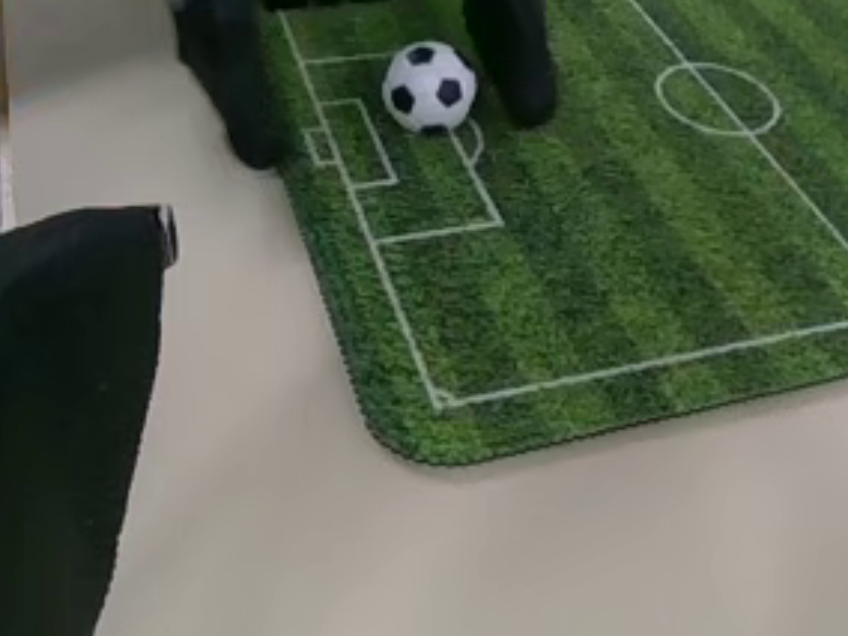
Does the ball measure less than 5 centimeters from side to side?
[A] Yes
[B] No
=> A
